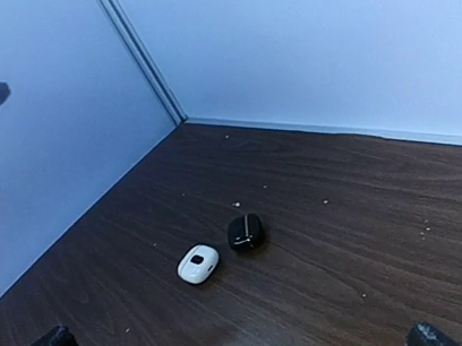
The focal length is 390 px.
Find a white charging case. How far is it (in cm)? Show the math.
Position in the image: (199, 261)
Opposite edges: (183, 279), (214, 249)
Size in pixels = √((214 − 183)² + (279 − 249)²) = 43 px
Physical size ≈ 5.4 cm
Distance from the camera = focal length × physical size / size in pixels = 390 × 5.4 / 43 = 49.0 cm
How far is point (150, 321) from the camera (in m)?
0.441
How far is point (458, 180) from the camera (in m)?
0.400
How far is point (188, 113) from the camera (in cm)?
93.2
